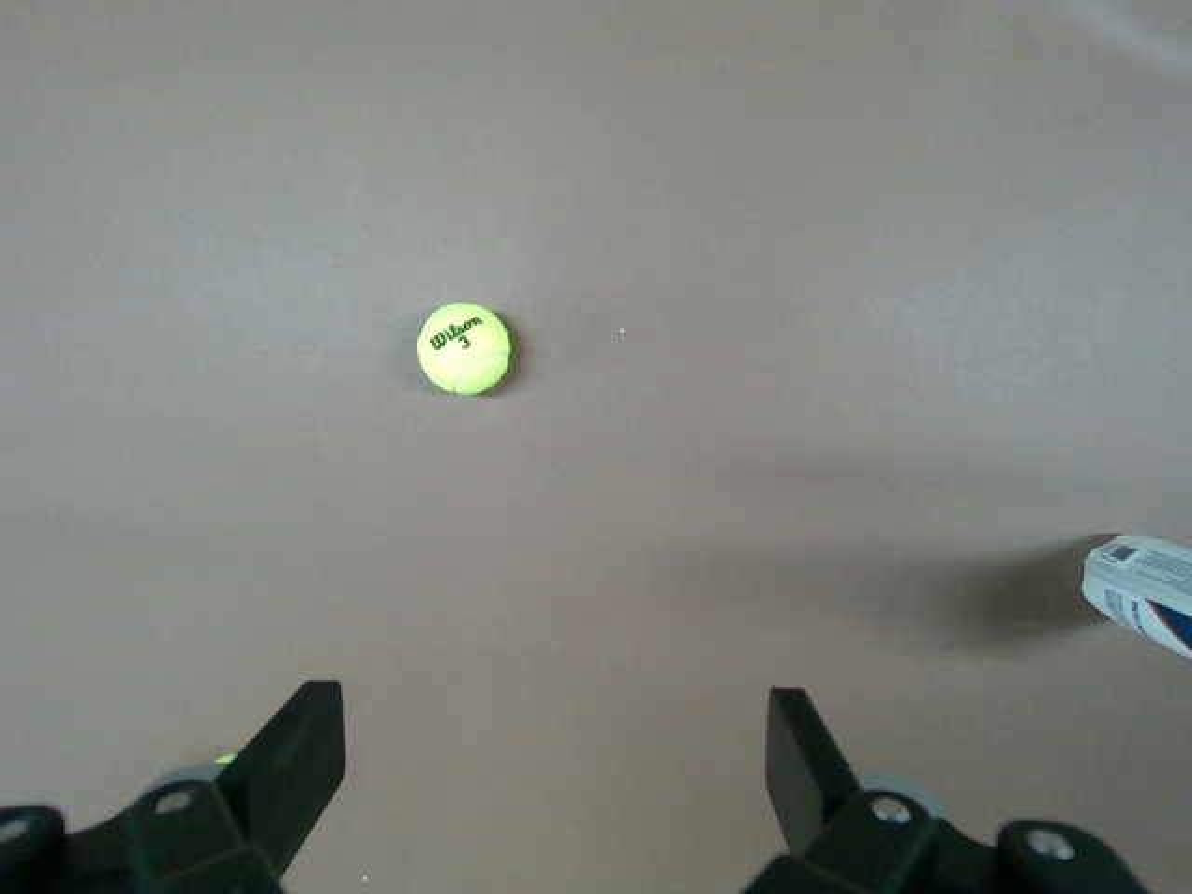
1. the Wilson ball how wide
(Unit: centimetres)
Something like 6.9 centimeters.
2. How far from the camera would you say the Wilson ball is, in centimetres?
Roughly 52.4 centimeters from the viewpoint.
